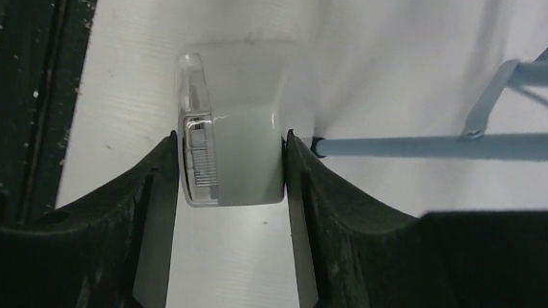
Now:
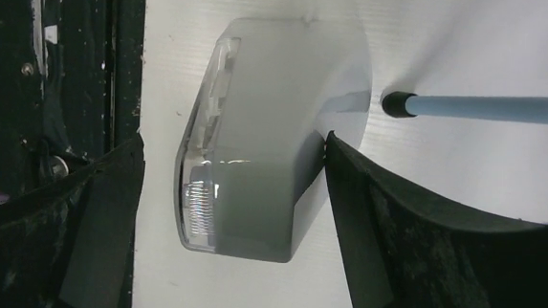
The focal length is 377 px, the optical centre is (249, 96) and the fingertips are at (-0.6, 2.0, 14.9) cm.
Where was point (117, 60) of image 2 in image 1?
[50, 91]
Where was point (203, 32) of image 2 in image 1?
[142, 70]
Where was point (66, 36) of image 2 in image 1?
[0, 62]
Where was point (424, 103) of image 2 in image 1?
[332, 143]
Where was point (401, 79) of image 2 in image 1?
[316, 125]
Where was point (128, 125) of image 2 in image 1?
[52, 157]
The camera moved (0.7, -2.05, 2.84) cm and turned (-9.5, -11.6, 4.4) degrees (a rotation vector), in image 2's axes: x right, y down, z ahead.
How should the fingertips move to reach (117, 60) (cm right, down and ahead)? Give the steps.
Same point in image 1: (50, 91)
Lens distortion: small
With the camera's turn undone = (50, 91) rotated by (9.5, 11.6, -4.4) degrees = (135, 42)
Disparity in x = 135 - 117 = 18 px
Pixels from centre = 135 - 249 = -114 px
Depth = (focal length × move right - pixels from centre × move ahead) / disparity = (377 × 0.7 - (-114) × 2.84) / 18 = (263.9 - (-323.76)) / 18 = 587.66 / 18 = 32.6 cm
Right of the camera = (x - centre x) × depth / focal length = (117 - 249) × 32.6 / 377 = -11.4 cm
Down from the camera = (y - centre y) × depth / focal length = (60 - 96) × 32.6 / 377 = -3.1 cm
From the fingertips = (right, down, depth) - fingertips = (-11.4, -3.1, 32.6) - (-0.6, 2.0, 14.9) = (-10.8, -5.1, 17.7) cm
Would the fingertips close on that exact spot? no
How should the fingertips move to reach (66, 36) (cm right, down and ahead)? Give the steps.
Same point in image 1: (0, 62)
Lens distortion: small, but the point shifts too little to triangulate reliably
Estimated depth ≈ 33.3 cm
Right of the camera = (x - centre x) × depth / focal length = (66 - 249) × 33.3 / 377 = -16.2 cm
Down from the camera = (y - centre y) × depth / focal length = (36 - 96) × 33.3 / 377 = -5.3 cm
From the fingertips = (right, down, depth) - fingertips = (-16.2, -5.3, 33.3) - (-0.6, 2.0, 14.9) = (-15.6, -7.3, 18.4) cm
Would the fingertips close on that exact spot? no
